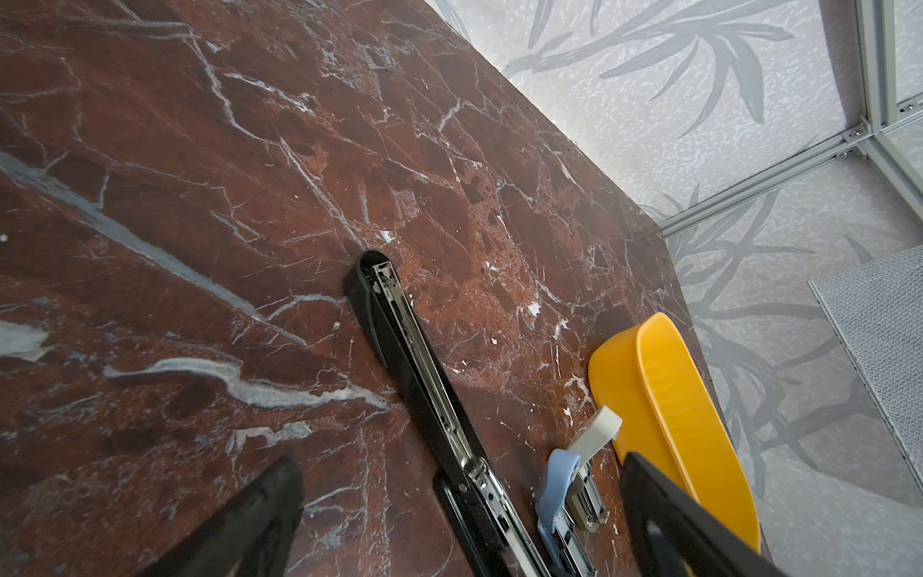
Taking the gripper as zero, is the small blue stapler located at column 559, row 480's sideways error toward the camera's right or left?
Right.
Pulling the yellow tray located at column 700, row 424 toward the side edge of the photo it's closest to: right or left?
Right.
If y counts upward from the bottom of the image, does max(y of the long black stapler located at column 424, row 369, y of the small blue stapler located at column 559, row 480) equal the y of the long black stapler located at column 424, row 369?
Yes.
